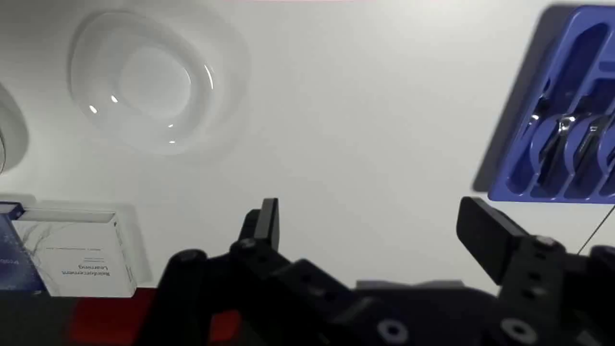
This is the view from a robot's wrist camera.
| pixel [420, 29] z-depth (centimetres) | 50.7 |
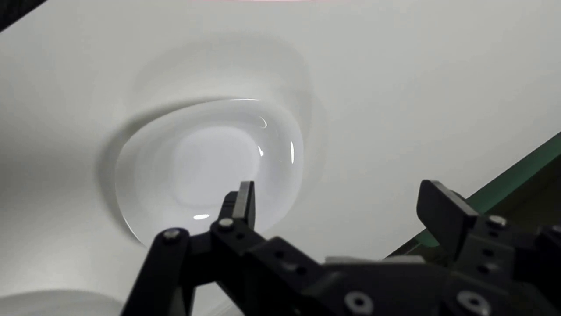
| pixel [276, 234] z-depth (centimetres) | 48.9 |
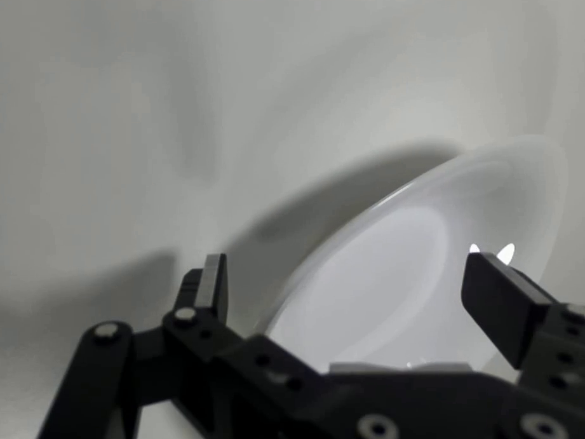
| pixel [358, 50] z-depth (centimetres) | 16.2 |
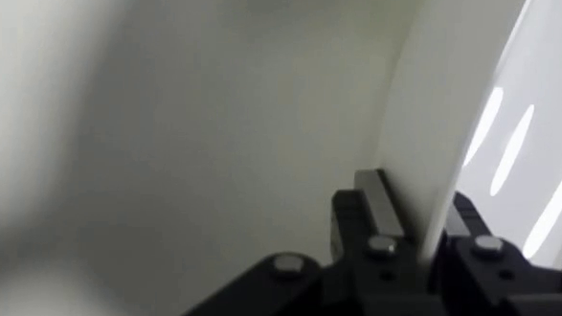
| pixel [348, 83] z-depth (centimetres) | 21.7 |
